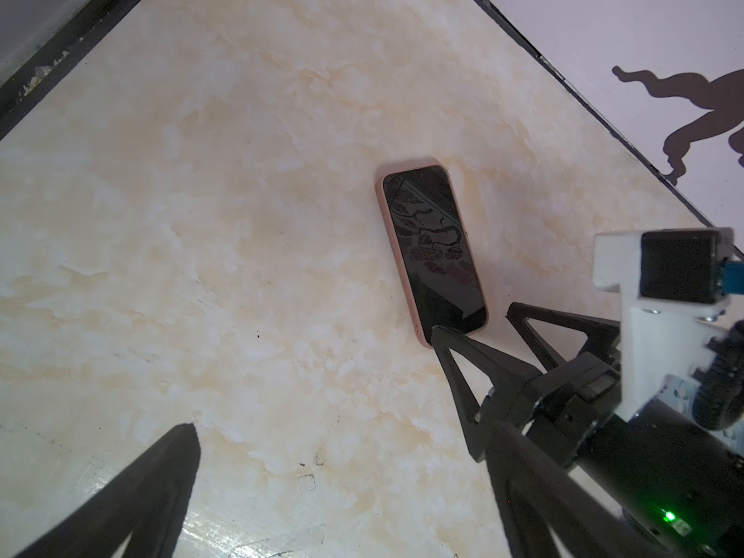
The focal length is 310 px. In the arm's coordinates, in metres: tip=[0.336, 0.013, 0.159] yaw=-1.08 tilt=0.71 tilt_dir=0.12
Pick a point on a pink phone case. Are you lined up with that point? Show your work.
Pink phone case: at (417, 163)
Spot straight below the gripper: (280, 376)
Offset right in the image ≈ 0.124 m
Offset up in the image ≈ 0.179 m
Image right, in the arm's axes = (cos(yaw), sin(yaw)) = (cos(-1.08), sin(-1.08)) = (0.471, -0.882)
Image up, in the arm's axes = (-sin(yaw), cos(yaw)) = (0.882, 0.471)
Move = offset right · image right + offset up · image up = 0.124 · (0.471, -0.882) + 0.179 · (0.882, 0.471) = (0.216, -0.025) m
New position = tip + move = (0.336, 0.013) + (0.216, -0.025) = (0.552, -0.012) m
Length of the move = √(0.216² + (-0.025)²) = 0.217 m
Lined up (within 0.02 m)? 0.217 ≥ 0.02, so no
